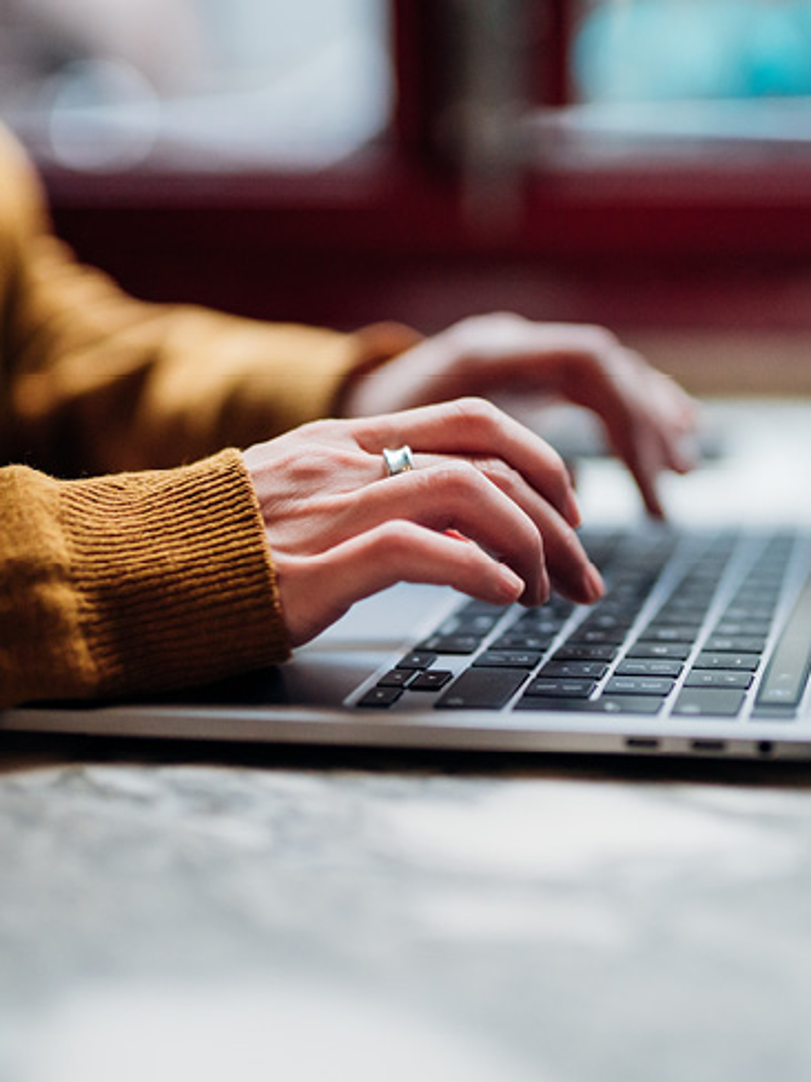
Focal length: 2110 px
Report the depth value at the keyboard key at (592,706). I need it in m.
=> around 0.538 meters
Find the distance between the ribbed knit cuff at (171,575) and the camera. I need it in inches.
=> around 22.3 inches
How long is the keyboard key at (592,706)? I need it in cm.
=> around 3.6 centimeters
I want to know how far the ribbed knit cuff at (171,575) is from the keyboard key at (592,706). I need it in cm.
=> around 11.9 centimeters
